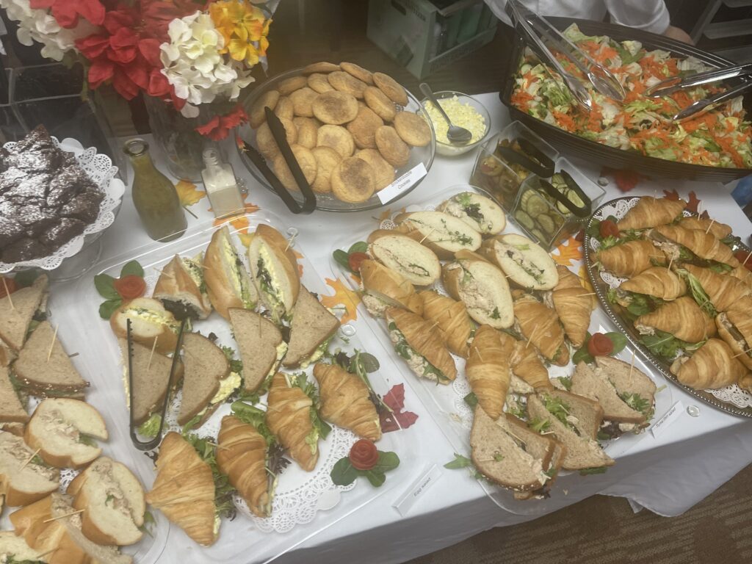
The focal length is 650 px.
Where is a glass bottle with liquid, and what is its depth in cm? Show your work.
Position in the image: (154, 195)
Opposite edges: (131, 139), (172, 240)
Apparent span = sqrt((172 - 131)^2 + (240 - 139)^2) = 109 px
True span: about 15.3 cm
Depth = focal length * true span / apparent span = 650 * 15.3 / 109 = 91.2 cm
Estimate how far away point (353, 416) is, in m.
0.83
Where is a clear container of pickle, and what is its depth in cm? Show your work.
Position in the image: (551, 210)
Opposite edges: (523, 229), (589, 178)
Apparent span = sqrt((589 - 523)^2 + (229 - 178)^2) = 83 px
True span: about 13.3 cm
Depth = focal length * true span / apparent span = 650 * 13.3 / 83 = 104.2 cm
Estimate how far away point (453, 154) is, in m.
1.14
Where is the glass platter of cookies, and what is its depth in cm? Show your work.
Position in the image: (341, 134)
Opposite edges: (246, 111), (432, 154)
Apparent span = sqrt((432 - 246)^2 + (154 - 111)^2) = 191 px
True span: about 29.5 cm
Depth = focal length * true span / apparent span = 650 * 29.5 / 191 = 100.4 cm
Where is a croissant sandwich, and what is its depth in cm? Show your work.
Position in the image: (185, 489)
Opposite edges: (167, 433), (203, 544)
Apparent span = sqrt((203 - 167)^2 + (544 - 433)^2) = 117 px
True span: about 13.7 cm
Depth = focal length * true span / apparent span = 650 * 13.7 / 117 = 76.1 cm
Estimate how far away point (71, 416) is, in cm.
81.0
